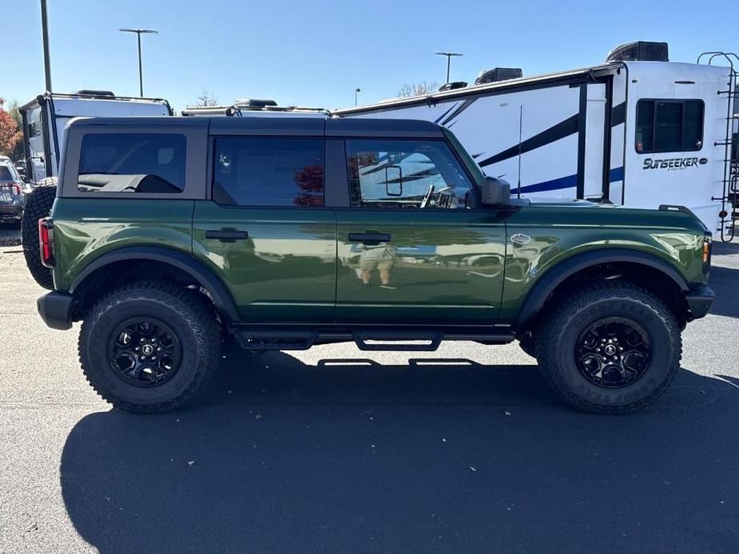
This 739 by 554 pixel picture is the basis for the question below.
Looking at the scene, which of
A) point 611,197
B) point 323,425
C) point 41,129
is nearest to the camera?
point 323,425

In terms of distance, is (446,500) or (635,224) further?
(635,224)

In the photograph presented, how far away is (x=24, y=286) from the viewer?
9102 millimetres

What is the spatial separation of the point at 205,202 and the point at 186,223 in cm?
19

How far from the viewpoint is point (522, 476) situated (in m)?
3.62

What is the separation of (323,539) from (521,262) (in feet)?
7.59

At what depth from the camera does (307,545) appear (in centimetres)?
294

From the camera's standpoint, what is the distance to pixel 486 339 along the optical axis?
4566mm

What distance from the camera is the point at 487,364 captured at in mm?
5723

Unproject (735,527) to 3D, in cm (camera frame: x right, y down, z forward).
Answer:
(176, 120, 309)

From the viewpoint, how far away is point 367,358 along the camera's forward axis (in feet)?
19.4

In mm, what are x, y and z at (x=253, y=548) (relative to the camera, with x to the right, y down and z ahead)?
(-525, 1230, 2916)

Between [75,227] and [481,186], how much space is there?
2.78m

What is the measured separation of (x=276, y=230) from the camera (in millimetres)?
4344

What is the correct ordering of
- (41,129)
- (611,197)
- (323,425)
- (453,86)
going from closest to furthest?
1. (323,425)
2. (611,197)
3. (453,86)
4. (41,129)

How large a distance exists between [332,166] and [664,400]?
2997 millimetres

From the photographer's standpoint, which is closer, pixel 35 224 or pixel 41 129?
pixel 35 224

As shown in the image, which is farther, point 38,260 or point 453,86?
point 453,86

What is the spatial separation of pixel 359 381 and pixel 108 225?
7.36 feet

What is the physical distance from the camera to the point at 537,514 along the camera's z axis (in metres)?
3.22

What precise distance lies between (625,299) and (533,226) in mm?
808

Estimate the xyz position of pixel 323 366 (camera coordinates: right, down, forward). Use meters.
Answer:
(-0.40, 0.78, 5.59)

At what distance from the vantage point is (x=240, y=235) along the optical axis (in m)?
4.34
